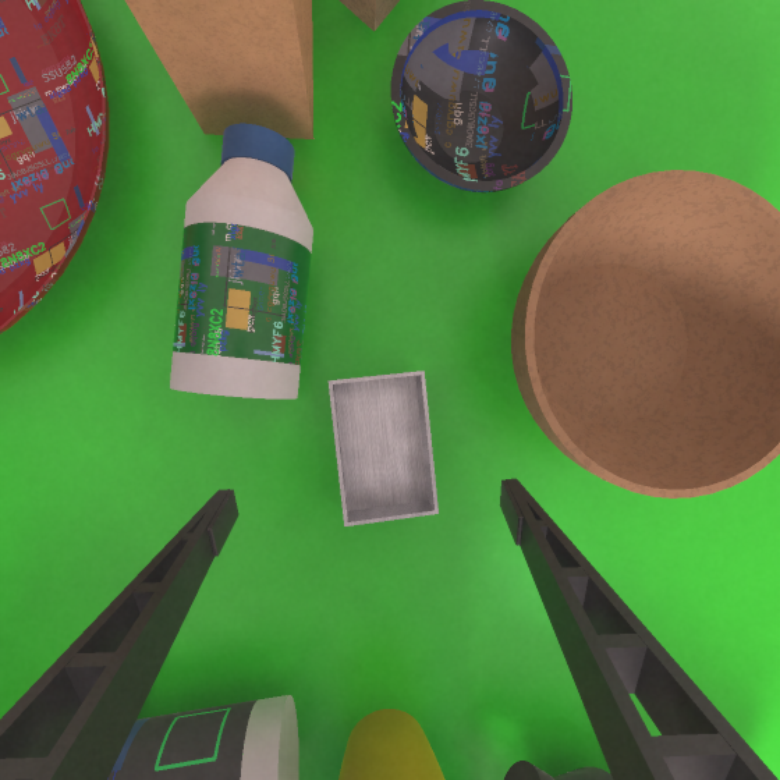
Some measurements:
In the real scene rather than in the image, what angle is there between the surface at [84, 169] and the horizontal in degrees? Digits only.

26

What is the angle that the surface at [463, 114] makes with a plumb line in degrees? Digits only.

90

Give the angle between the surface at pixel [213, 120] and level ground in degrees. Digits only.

90

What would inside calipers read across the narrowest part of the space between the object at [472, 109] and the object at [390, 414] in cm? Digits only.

9

